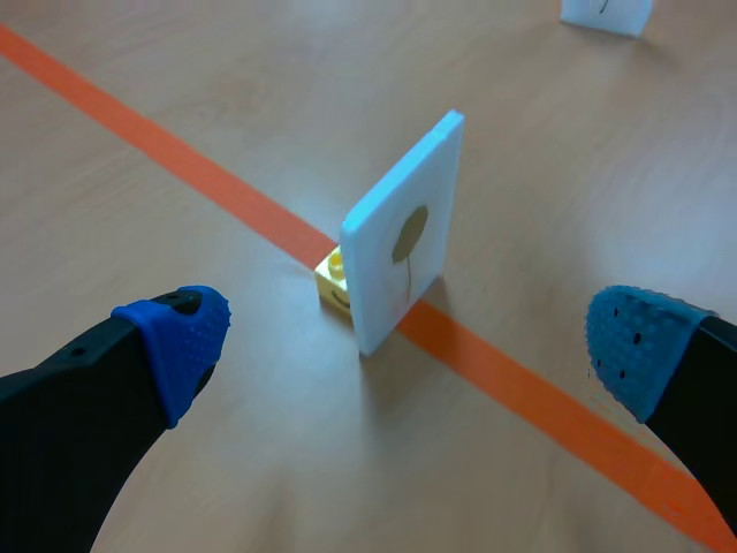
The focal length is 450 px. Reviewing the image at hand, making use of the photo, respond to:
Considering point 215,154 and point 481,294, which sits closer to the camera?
point 481,294

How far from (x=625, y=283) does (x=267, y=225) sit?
0.164 meters

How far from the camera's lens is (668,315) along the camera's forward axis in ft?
0.275

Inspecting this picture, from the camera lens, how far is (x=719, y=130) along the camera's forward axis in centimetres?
25.2

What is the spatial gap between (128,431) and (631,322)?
0.100 meters

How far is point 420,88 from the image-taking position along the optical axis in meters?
0.266

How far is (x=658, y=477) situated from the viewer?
15.8 cm

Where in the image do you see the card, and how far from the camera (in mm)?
(405,236), 147 mm

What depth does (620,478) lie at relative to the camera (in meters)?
0.158

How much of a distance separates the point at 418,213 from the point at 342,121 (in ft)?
0.421

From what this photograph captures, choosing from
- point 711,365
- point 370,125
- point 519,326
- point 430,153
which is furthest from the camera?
point 370,125

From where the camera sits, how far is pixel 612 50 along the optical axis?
29.1 centimetres

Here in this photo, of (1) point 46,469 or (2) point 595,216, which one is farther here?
(2) point 595,216

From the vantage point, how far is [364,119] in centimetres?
25.1

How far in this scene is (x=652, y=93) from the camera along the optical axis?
268 millimetres

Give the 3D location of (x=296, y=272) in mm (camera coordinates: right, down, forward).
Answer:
(-33, -6, 200)

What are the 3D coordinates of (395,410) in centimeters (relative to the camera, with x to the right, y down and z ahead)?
(0.9, 4.7, 17.0)

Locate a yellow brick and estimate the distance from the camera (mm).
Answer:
[335,280], 181 mm

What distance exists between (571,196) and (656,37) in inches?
6.65
